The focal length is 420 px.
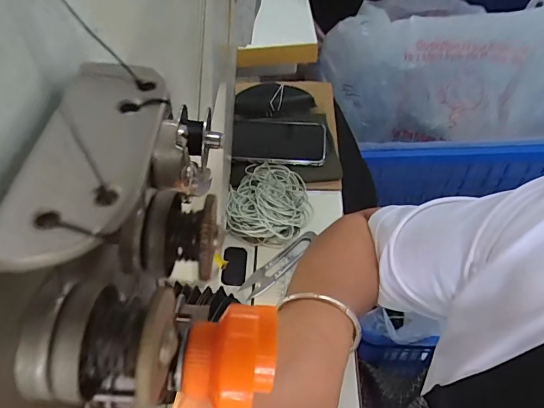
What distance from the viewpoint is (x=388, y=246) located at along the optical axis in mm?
370

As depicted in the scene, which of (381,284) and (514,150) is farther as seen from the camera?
(514,150)

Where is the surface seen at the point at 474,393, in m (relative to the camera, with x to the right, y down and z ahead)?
(0.132, 0.124, 0.279)

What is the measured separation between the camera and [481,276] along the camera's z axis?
0.288 meters

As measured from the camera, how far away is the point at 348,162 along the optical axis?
874 mm

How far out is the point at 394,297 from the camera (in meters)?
0.381

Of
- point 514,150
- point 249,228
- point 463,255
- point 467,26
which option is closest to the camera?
point 463,255

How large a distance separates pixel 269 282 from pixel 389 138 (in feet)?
2.168

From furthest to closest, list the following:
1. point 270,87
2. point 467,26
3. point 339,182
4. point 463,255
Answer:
point 467,26 → point 270,87 → point 339,182 → point 463,255

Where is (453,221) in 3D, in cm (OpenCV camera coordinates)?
(14.1, 1.4, 33.0)

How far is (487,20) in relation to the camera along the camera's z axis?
3.121 ft

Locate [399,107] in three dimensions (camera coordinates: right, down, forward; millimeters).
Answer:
(293, -223, 976)

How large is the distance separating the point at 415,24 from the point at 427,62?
0.103 metres

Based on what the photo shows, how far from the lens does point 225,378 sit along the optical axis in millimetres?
79

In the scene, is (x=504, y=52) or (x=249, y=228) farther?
(x=504, y=52)

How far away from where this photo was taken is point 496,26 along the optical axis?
94.6 cm

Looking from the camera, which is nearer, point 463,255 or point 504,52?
point 463,255

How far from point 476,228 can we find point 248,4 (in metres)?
0.219

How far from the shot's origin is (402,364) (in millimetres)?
734

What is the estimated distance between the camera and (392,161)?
0.898 m

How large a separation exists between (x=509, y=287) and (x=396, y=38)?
2.833ft

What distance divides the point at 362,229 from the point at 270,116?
31.7 centimetres
